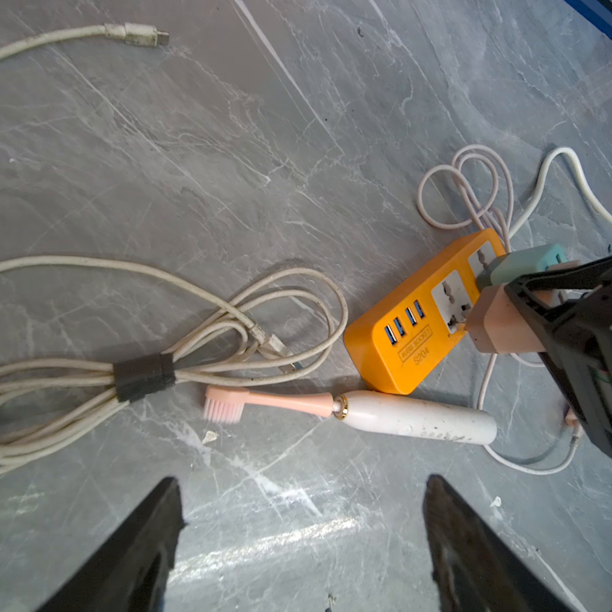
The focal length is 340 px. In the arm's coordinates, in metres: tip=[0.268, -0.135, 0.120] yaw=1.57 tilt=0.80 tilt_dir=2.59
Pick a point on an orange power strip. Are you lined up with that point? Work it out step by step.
Orange power strip: at (398, 340)
Spot straight below the gripper: (211, 433)
Error right in the image: about 0.109 m
Error up in the image: about 0.049 m
Image right, in the arm's axes = (cos(yaw), sin(yaw)) = (cos(1.57), sin(1.57)) = (0.001, 1.000)
Image up, in the arm's axes = (-sin(yaw), cos(yaw)) = (-1.000, 0.001)
Move = error right * image right + error up * image up = 0.109 * (0.001, 1.000) + 0.049 * (-1.000, 0.001) = (-0.049, 0.109) m
Goal = tip + move = (0.268, -0.135) + (-0.049, 0.109) = (0.219, -0.026) m
Distance to move = sqrt((-0.049)^2 + 0.109^2) = 0.120 m
Lined up (within 0.02 m)? 0.120 >= 0.02, so no
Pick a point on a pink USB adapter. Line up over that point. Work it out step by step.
Pink USB adapter: at (494, 322)
Spot straight below the gripper: (211, 433)
Error right in the image: about 0.163 m
Error up in the image: about 0.060 m
Image right, in the arm's axes = (cos(yaw), sin(yaw)) = (cos(1.57), sin(1.57)) = (0.001, 1.000)
Image up, in the arm's axes = (-sin(yaw), cos(yaw)) = (-1.000, 0.001)
Move = error right * image right + error up * image up = 0.163 * (0.001, 1.000) + 0.060 * (-1.000, 0.001) = (-0.060, 0.163) m
Goal = tip + move = (0.268, -0.135) + (-0.060, 0.163) = (0.208, 0.028) m
Distance to move = sqrt((-0.060)^2 + 0.163^2) = 0.174 m
Lined up already (within 0.02 m)? 0.174 >= 0.02, so no
